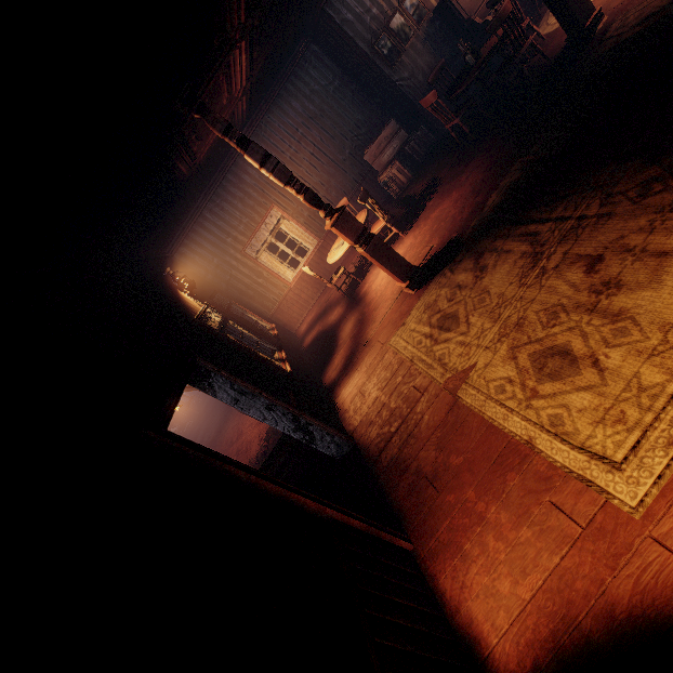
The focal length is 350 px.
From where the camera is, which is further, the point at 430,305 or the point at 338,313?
the point at 338,313

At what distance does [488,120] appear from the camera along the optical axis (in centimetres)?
662

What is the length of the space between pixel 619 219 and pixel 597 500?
2.32 metres

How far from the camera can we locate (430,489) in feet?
10.1

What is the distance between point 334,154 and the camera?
9.30m

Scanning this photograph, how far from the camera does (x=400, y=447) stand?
3.70 meters

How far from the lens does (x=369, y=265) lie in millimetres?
7773

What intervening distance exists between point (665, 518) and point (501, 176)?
15.4 ft

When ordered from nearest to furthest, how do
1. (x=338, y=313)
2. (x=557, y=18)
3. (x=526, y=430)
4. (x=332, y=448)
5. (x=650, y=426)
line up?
1. (x=650, y=426)
2. (x=526, y=430)
3. (x=332, y=448)
4. (x=557, y=18)
5. (x=338, y=313)

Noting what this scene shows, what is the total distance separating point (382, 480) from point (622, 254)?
117 inches

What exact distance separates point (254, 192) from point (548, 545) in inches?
364

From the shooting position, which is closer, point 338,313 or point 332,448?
point 332,448

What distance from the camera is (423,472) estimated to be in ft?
10.7

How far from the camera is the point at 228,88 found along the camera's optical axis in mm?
5609

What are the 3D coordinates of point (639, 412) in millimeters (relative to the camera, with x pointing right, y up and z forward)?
(1830, -458, 2063)

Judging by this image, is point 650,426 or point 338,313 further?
point 338,313

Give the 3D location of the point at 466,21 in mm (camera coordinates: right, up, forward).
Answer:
(2871, 6934, 7540)

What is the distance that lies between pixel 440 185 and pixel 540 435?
576 cm

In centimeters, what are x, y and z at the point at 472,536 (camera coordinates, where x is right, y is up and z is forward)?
(100, -147, 254)

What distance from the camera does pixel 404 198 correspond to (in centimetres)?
840

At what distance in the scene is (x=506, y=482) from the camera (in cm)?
254

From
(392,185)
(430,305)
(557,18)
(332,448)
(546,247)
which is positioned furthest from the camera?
(392,185)

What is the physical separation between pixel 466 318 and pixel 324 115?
7778 millimetres
